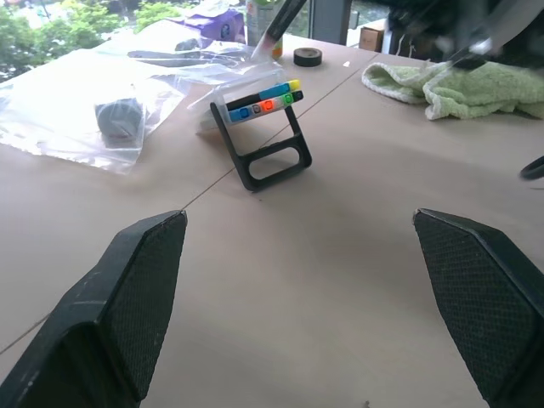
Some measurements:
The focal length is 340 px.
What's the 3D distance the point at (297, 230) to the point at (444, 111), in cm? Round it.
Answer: Roughly 30 centimeters in a straight line.
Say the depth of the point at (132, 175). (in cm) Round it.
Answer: It's about 35 centimeters away.
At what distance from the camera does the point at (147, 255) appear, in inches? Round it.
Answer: That's 3 inches.
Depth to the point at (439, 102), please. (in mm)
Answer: Maybe 436 millimeters.
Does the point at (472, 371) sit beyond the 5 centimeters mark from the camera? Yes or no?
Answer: Yes.
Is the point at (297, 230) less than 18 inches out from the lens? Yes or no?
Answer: Yes.
